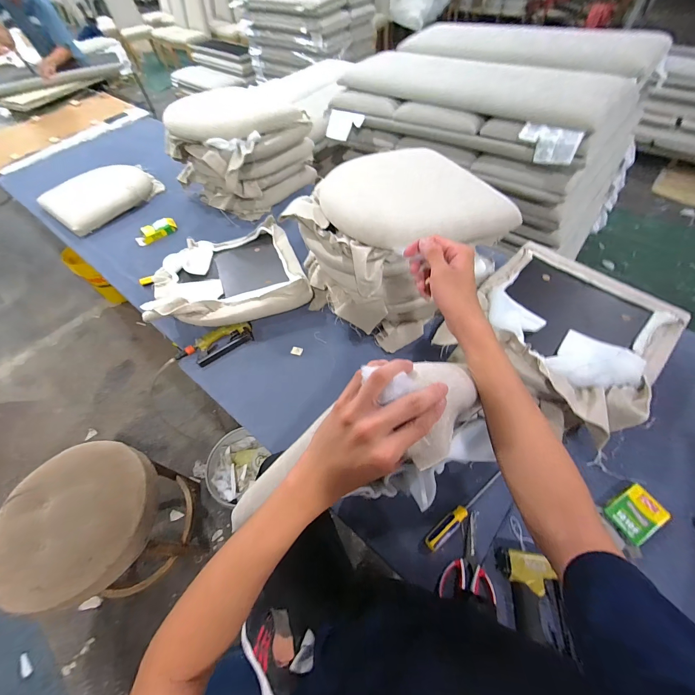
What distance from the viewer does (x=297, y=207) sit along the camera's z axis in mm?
860

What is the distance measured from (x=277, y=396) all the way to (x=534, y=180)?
1.287m

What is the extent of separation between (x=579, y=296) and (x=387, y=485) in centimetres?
75.7

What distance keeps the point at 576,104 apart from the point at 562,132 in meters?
0.156

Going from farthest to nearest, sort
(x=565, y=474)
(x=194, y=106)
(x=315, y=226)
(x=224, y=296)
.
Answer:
(x=194, y=106)
(x=224, y=296)
(x=315, y=226)
(x=565, y=474)

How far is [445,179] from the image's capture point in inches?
34.25

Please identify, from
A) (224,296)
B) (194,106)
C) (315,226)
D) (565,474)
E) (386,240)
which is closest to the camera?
(565,474)

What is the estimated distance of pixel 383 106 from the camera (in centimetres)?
145.1

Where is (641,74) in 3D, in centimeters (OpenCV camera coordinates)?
(125.1, -116.1, 132.2)

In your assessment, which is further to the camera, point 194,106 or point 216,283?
point 194,106

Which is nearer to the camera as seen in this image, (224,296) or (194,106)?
(224,296)

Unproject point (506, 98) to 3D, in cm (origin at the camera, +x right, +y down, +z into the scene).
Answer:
(64.2, -100.4, 125.3)

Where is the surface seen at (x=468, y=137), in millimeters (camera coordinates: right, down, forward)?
(517, -894, 1322)

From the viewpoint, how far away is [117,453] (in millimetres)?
1012

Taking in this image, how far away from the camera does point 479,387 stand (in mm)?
365

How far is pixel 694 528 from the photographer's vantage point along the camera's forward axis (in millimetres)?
630

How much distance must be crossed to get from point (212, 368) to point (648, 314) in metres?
1.214

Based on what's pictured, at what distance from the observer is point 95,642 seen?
1203mm

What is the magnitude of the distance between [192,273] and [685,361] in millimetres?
1531

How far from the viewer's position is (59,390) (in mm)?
1760

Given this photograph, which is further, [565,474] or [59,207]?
[59,207]

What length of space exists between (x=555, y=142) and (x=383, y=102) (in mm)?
786

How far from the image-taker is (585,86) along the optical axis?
111.2 cm
